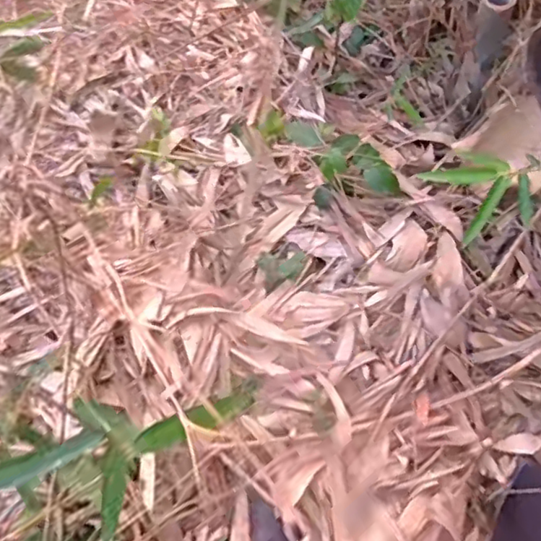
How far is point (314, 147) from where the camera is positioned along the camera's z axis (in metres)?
1.373

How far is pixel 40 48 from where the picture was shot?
5.182ft

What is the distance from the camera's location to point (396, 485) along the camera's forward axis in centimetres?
127.7

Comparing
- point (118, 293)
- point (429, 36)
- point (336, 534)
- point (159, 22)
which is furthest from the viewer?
point (159, 22)

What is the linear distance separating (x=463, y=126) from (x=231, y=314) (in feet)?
2.595

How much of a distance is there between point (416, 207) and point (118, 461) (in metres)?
0.846

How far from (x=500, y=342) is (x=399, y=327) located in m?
0.235

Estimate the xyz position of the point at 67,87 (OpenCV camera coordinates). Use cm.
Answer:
(-54.4, -50.6, 158.6)

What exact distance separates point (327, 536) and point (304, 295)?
1.548 feet

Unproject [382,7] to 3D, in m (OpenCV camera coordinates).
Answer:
(0.341, -0.807, 1.625)

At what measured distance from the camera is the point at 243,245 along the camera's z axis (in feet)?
4.718

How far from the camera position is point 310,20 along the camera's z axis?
176.1 cm

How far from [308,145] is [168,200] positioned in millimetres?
370

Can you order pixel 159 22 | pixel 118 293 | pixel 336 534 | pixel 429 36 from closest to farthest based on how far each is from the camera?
pixel 336 534 → pixel 118 293 → pixel 429 36 → pixel 159 22

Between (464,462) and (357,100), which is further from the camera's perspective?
(357,100)

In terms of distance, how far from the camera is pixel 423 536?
1250 millimetres

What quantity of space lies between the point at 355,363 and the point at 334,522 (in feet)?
0.983

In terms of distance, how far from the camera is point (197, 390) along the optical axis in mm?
1356

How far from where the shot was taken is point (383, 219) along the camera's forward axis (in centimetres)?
140.9

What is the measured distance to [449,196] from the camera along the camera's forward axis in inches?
55.34

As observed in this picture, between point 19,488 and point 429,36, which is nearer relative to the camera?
point 19,488

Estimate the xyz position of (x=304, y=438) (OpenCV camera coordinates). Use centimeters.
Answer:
(8.3, 33.7, 132.8)

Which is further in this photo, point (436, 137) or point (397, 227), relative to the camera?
point (436, 137)
